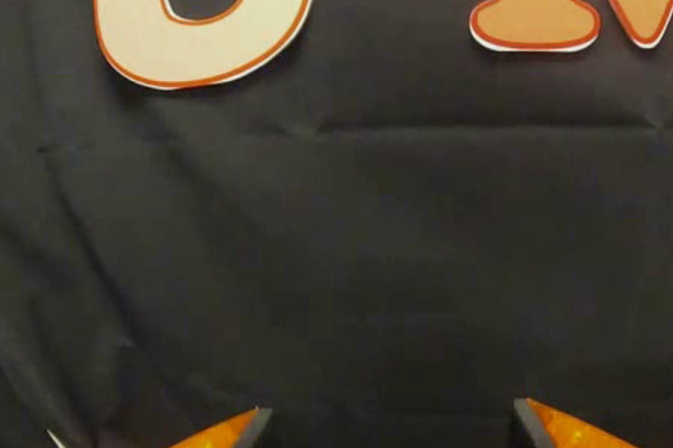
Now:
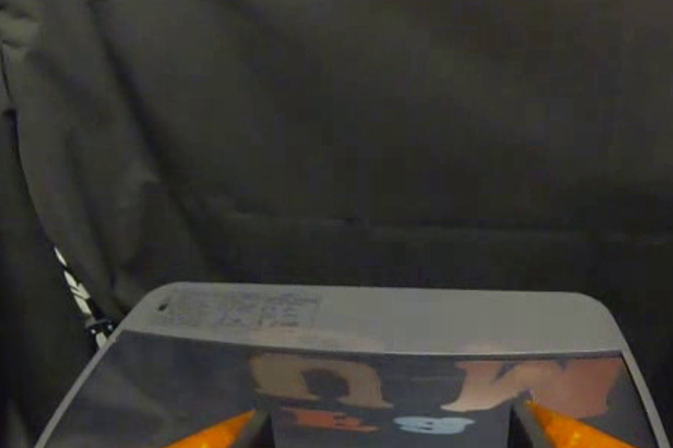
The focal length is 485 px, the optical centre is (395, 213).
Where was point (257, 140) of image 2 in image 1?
[232, 327]
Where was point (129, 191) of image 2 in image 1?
[103, 359]
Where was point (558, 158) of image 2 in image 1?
[567, 346]
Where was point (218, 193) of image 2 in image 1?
[196, 372]
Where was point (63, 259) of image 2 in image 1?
[42, 420]
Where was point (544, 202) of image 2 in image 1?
[551, 388]
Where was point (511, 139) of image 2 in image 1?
[516, 331]
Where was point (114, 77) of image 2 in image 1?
[73, 240]
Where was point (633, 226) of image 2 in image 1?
[645, 399]
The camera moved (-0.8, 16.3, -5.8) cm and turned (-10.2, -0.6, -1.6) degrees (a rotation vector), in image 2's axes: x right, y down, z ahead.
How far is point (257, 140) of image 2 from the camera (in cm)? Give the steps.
In image 1: (232, 327)
Lens distortion: too large to triangulate
Depth by eye ≈ 61.9 cm
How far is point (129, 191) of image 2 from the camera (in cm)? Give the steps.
In image 1: (103, 359)
Lens distortion: too large to triangulate
Depth by eye ≈ 67.3 cm
